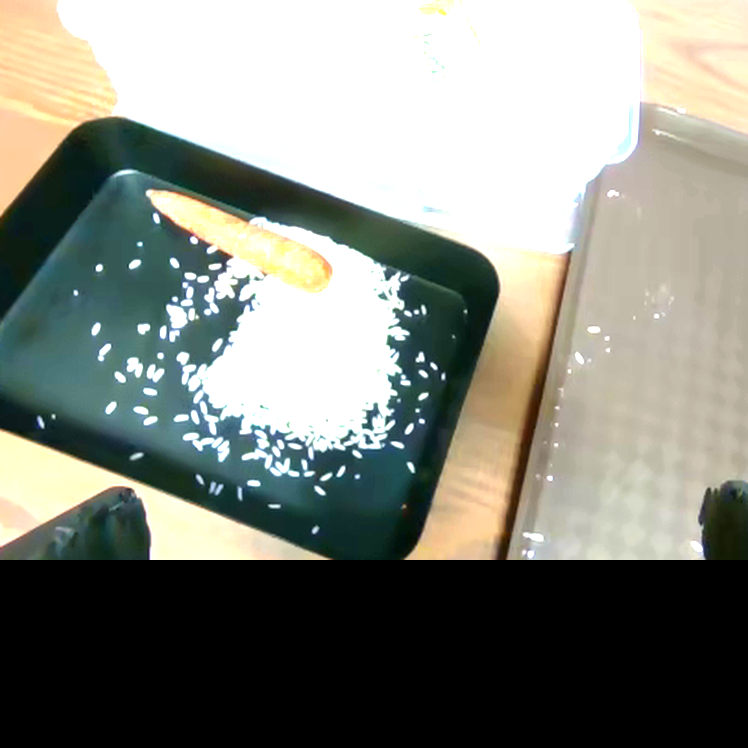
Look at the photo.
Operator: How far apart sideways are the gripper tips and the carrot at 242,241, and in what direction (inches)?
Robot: About 4.2 inches to the left, I think.
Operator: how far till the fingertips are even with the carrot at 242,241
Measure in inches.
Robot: Looks like 10.4 inches.
